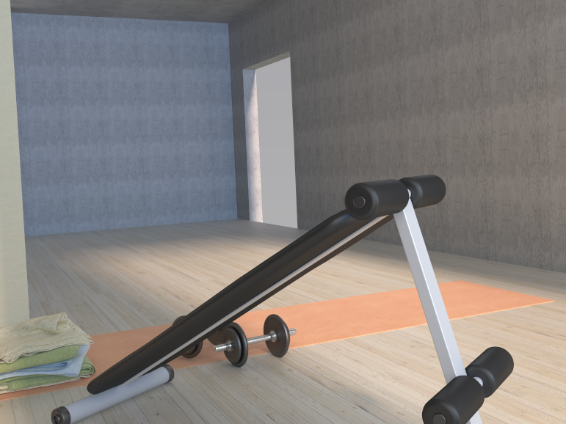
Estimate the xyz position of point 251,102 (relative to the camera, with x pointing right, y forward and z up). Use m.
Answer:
(-0.43, 8.81, 1.49)

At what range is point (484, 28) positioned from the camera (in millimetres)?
4675

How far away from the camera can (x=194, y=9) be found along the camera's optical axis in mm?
8146

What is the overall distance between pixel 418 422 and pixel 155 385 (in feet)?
3.07

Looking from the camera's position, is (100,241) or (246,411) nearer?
(246,411)

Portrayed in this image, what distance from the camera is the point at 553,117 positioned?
4.20 meters

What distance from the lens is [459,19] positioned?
4899 millimetres

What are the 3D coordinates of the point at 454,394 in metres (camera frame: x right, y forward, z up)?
(0.36, 1.39, -0.38)

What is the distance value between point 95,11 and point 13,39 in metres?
1.06

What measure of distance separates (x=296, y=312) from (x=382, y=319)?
1.54 feet

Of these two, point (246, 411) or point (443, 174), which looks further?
point (443, 174)

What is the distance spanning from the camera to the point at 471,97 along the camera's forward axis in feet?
15.9

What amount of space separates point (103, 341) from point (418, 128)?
338cm

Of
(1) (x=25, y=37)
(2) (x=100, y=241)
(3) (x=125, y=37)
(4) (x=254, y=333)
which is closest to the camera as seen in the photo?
(4) (x=254, y=333)

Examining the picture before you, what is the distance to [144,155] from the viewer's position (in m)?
8.67

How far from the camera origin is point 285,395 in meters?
2.26

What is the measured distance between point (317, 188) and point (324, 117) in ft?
2.58

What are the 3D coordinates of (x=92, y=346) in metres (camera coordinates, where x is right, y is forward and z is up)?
(-0.86, 2.95, -0.61)

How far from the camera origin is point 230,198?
9.24m

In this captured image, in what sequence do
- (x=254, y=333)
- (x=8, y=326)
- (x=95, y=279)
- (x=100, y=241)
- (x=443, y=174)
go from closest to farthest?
(x=8, y=326) → (x=254, y=333) → (x=95, y=279) → (x=443, y=174) → (x=100, y=241)

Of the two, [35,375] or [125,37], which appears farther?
[125,37]

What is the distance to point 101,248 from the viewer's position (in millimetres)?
6529

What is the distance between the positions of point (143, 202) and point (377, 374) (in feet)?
21.9
